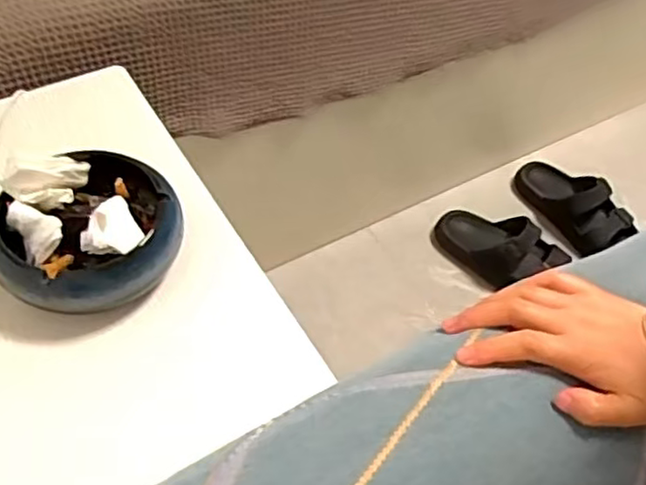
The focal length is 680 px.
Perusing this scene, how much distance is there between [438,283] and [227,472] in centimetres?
84.5

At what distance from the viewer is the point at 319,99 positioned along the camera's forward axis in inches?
36.57

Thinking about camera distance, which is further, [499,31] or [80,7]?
[499,31]

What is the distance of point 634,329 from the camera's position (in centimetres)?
43.3

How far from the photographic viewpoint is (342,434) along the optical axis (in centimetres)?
37.8

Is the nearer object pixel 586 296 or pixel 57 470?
pixel 586 296

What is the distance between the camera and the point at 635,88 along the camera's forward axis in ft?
4.970

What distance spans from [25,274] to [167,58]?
37.5 cm

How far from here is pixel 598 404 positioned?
40.0 cm

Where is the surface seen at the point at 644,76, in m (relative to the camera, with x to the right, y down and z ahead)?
(0.725, -0.374, 1.497)

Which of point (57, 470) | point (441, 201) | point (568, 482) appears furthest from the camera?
point (441, 201)

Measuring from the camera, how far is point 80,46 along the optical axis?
713 mm

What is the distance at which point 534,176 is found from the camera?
131.4 cm

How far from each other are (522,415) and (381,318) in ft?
2.347

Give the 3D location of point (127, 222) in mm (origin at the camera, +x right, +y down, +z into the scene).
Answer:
(-144, -15, 507)

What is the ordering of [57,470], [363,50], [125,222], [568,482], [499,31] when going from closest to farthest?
[568,482] → [125,222] → [57,470] → [363,50] → [499,31]

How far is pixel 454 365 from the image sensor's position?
1.375 feet

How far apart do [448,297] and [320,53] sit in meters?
0.480

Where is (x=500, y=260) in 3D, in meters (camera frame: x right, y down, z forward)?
(0.308, 0.031, 1.159)

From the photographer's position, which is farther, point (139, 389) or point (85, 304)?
point (139, 389)

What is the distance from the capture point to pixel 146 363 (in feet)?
2.189

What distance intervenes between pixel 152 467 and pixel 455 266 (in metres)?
0.687

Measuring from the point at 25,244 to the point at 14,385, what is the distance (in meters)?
0.192
